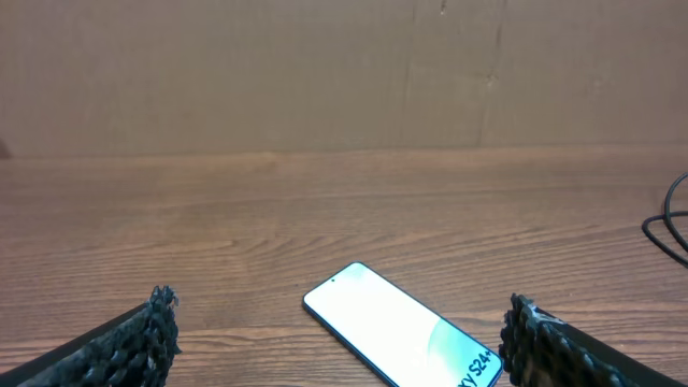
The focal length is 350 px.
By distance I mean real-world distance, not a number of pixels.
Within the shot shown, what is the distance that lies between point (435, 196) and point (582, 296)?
21.1 centimetres

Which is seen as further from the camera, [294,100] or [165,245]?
[294,100]

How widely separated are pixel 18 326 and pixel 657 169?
85.1 cm

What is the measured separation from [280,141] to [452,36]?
33.3cm

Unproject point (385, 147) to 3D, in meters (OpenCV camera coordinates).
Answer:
(0.074, -0.084, 0.638)

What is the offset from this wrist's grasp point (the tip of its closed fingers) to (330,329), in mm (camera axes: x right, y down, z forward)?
(-11, 79, 195)

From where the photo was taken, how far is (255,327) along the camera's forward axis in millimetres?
296

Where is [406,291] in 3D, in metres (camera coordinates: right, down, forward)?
(0.059, 0.093, 0.333)

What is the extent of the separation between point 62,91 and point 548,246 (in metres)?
0.733

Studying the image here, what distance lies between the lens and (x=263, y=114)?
1.945ft

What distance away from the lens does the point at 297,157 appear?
603 mm

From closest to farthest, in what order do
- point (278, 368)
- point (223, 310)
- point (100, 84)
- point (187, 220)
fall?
1. point (278, 368)
2. point (223, 310)
3. point (187, 220)
4. point (100, 84)

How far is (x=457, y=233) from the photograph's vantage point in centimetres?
41.4

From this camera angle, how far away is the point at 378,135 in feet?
2.057

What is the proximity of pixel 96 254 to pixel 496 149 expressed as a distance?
24.40 inches

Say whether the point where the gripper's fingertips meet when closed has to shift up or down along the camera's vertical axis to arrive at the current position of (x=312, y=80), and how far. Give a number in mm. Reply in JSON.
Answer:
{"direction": "up", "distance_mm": 220}

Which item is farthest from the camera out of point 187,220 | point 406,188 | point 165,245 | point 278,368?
point 406,188

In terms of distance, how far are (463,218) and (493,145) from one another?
0.274 metres

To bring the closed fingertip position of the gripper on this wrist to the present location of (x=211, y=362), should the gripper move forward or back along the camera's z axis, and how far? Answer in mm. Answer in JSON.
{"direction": "forward", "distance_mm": 172}

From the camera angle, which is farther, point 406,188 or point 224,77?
point 224,77

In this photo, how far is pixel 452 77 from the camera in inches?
23.12

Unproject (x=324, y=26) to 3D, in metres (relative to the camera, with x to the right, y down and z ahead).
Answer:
(-0.032, -0.258, 0.534)

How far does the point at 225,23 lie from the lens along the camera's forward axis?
1.710 feet

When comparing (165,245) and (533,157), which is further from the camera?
(533,157)

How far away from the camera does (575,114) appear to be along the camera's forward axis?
2.080 ft

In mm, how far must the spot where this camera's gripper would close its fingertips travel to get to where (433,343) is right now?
209

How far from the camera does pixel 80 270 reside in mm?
357
